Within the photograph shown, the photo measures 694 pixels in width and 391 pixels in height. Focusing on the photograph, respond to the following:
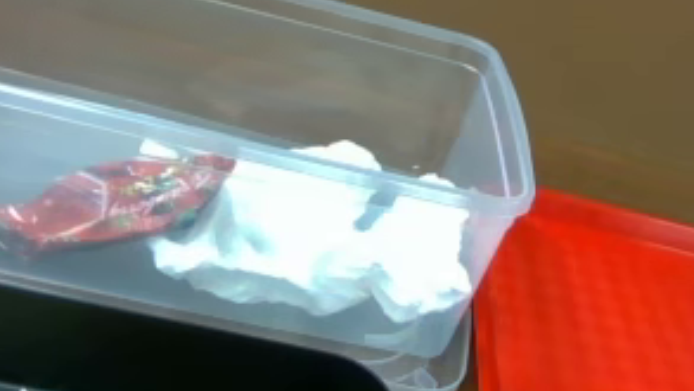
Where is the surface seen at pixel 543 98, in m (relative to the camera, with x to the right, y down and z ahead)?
(0.161, -0.079, 0.613)

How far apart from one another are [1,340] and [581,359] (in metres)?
0.263

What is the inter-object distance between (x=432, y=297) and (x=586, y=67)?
33.4cm

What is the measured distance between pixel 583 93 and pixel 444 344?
330 millimetres

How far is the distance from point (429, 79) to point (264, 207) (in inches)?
7.14

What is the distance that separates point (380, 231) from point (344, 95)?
17.2 cm

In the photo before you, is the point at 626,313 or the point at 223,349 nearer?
the point at 223,349

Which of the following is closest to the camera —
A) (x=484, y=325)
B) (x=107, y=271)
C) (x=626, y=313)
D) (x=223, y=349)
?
(x=223, y=349)

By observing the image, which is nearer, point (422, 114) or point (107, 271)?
point (107, 271)

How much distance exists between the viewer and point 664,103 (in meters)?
0.603

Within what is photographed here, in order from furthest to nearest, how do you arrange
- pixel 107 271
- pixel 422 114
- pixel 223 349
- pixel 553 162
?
pixel 553 162
pixel 422 114
pixel 107 271
pixel 223 349

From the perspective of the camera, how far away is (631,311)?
1.397 ft

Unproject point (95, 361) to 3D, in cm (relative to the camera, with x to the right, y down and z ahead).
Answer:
(-9.3, 6.2, 30.0)

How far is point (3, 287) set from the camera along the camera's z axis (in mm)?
290

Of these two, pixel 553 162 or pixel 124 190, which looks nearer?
pixel 124 190

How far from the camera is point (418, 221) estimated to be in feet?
1.004

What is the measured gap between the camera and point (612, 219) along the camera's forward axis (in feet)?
1.617

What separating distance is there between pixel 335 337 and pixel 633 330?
17.4 cm

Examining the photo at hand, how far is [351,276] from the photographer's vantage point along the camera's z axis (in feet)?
1.092

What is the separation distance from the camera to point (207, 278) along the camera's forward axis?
0.337m

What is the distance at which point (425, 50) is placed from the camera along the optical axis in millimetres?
445

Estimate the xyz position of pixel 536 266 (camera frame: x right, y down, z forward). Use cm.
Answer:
(11.2, 4.2, 44.6)

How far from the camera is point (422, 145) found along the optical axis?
0.480 m
